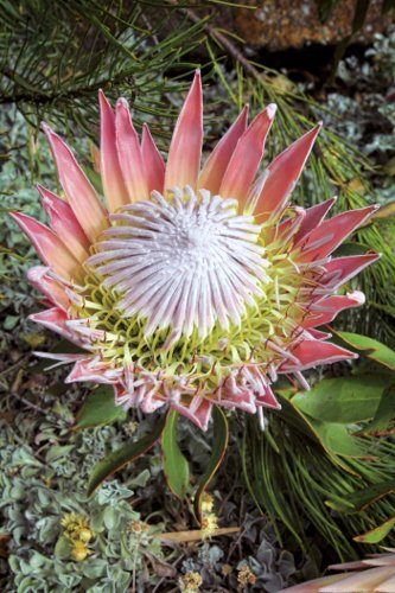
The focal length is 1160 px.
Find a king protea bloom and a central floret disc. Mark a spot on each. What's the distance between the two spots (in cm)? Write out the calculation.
King protea bloom: at (191, 265), depth ≈ 60.2 cm
Central floret disc: at (182, 261), depth ≈ 60.2 cm
Offset in the image plane ≈ 0.5 cm
Depth offset = 60.2 - 60.2 = 0.0 cm
Distance = sqrt(offset in the image plane^2 + depth offset^2) = sqrt(0.5^2 + 0.0^2) = 0.5 cm
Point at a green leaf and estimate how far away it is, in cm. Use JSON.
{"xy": [215, 456], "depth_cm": 61.2}
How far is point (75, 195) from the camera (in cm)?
61.8
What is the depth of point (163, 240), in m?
0.606
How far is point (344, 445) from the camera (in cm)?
65.3
